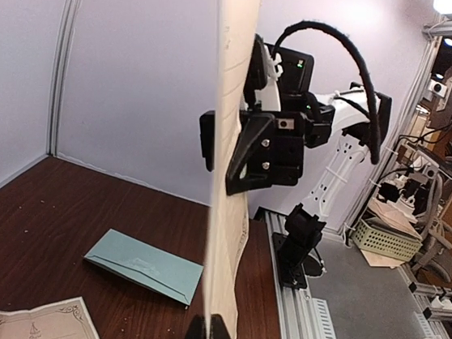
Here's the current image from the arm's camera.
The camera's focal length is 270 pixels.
Query: In standard image coordinates, is the x value of the paper @ (53, 337) less than half the image width?
Result: yes
Query: Trimming one side off the image so that the paper @ (53, 337) stays in, which side goes, the right or left?
Result: right
